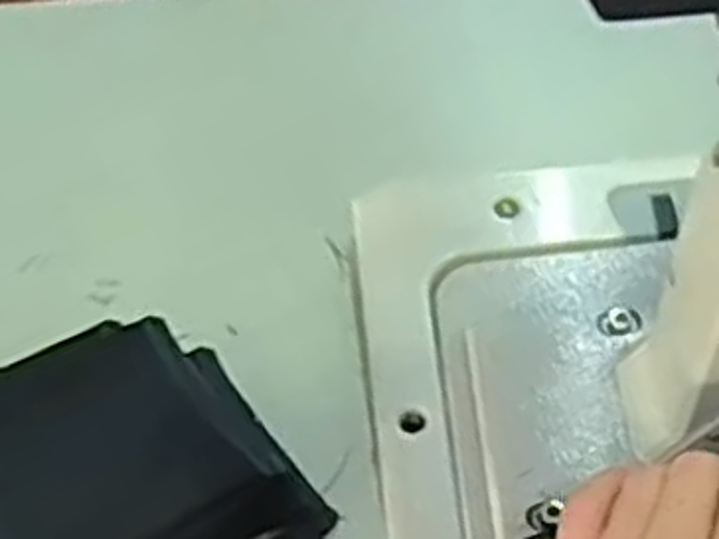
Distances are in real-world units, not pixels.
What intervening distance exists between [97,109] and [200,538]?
288 millimetres

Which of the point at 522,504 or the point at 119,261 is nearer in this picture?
the point at 522,504

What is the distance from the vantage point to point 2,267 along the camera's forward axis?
0.606 m

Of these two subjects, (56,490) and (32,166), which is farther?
(32,166)

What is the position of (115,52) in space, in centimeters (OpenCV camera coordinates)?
(-12.8, -11.5, 68.7)

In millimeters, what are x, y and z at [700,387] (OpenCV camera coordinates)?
(123, 43, 424)

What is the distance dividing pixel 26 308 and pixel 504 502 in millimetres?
248

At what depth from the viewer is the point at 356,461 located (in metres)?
0.507

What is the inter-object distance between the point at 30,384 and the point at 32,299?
9.8cm

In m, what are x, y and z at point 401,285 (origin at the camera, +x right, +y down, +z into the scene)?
(0.020, 0.008, 0.552)

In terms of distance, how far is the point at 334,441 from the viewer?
0.516 m

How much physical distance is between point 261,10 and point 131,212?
143 millimetres

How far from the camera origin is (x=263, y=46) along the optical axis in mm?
672

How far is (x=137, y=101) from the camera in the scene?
0.663 metres

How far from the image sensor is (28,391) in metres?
0.497

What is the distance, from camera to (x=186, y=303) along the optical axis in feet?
1.905

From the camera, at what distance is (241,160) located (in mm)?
634

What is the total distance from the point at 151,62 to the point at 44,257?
0.434 feet

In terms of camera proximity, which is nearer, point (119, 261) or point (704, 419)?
point (704, 419)

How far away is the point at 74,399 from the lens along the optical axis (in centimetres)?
48.8

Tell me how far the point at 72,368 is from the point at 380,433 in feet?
0.412
